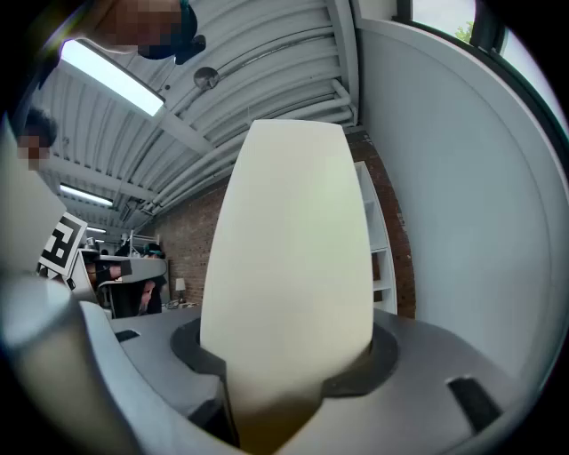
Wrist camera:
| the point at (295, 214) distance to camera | 2.8in. |
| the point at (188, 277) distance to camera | 69.4in. |
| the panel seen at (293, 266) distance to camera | 2.5in. |
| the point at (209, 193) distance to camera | 75.4in. |
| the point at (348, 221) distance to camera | 2.8in. |
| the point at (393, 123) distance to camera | 29.9in. |
